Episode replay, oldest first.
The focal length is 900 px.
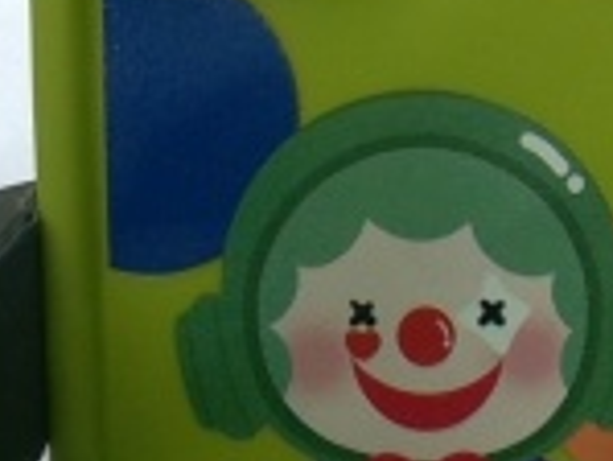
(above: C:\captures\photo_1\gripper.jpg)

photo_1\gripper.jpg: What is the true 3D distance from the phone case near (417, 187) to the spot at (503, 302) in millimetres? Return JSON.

{"estimate_mm": 13}

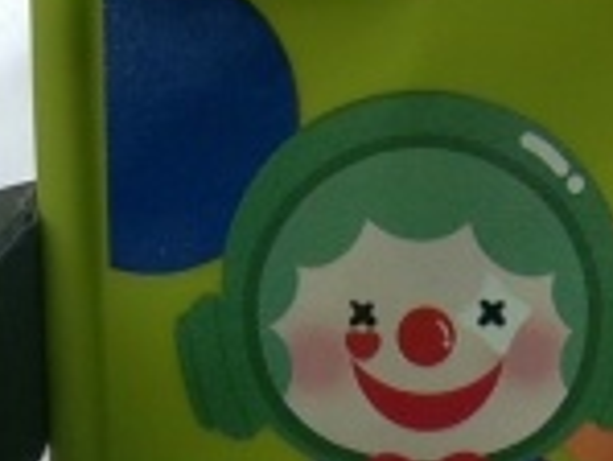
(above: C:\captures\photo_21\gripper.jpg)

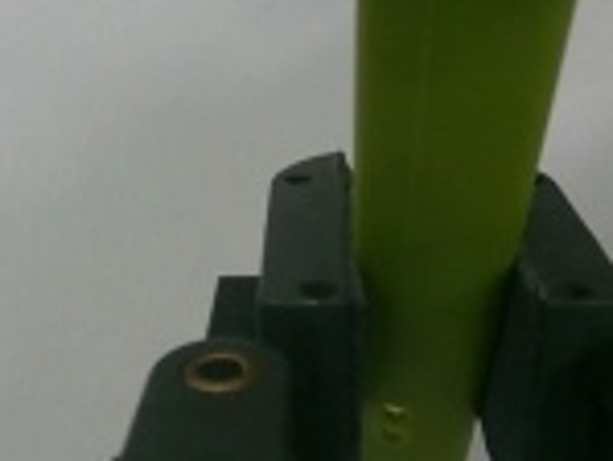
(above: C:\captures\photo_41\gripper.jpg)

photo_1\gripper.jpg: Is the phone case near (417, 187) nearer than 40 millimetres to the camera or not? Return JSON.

{"estimate": false}

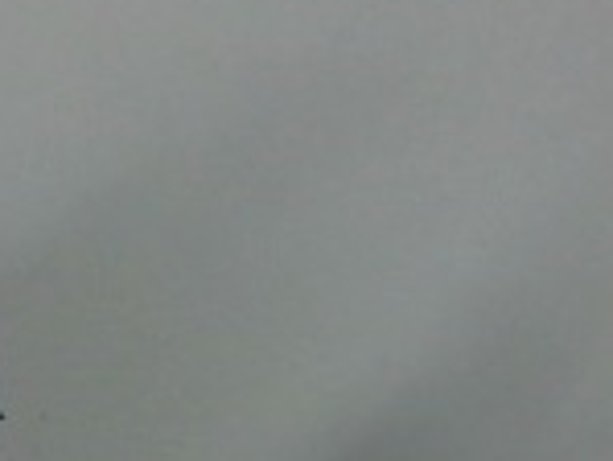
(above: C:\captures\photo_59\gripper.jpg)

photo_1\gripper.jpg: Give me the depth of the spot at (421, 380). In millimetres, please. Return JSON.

{"estimate_mm": 82}

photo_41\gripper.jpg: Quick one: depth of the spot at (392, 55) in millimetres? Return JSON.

{"estimate_mm": 67}

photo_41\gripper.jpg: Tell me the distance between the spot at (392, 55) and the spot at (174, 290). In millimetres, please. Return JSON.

{"estimate_mm": 112}

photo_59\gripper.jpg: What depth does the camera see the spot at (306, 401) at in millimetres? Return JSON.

{"estimate_mm": 167}

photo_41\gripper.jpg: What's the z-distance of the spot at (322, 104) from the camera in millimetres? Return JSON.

{"estimate_mm": 200}

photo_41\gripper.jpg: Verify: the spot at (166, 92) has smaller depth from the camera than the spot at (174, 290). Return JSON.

{"estimate": false}

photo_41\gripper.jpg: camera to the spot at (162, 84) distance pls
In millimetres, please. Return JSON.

{"estimate_mm": 199}

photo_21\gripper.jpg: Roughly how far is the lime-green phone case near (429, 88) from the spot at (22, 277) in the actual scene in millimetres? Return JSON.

{"estimate_mm": 40}

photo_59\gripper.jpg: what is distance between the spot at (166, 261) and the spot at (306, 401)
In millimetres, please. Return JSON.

{"estimate_mm": 41}

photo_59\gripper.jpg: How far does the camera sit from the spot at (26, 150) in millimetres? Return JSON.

{"estimate_mm": 198}

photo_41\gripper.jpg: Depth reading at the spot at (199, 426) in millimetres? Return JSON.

{"estimate_mm": 66}

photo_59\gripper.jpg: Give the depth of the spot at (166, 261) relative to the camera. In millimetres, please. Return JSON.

{"estimate_mm": 182}

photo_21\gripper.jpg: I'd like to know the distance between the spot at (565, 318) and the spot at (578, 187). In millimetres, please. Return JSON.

{"estimate_mm": 12}

